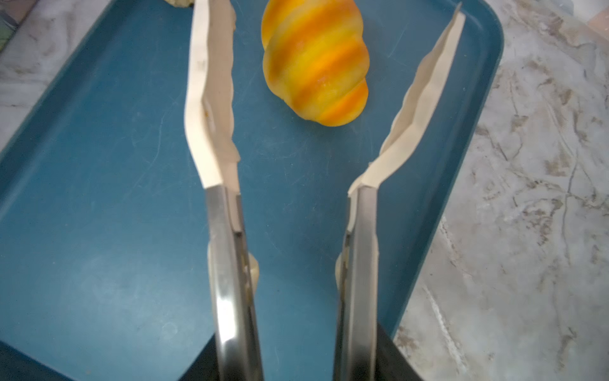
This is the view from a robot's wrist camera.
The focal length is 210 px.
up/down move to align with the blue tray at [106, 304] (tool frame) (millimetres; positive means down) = 35
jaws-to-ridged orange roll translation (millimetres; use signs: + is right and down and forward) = (11, -92, 73)
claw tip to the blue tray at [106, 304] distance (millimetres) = 130
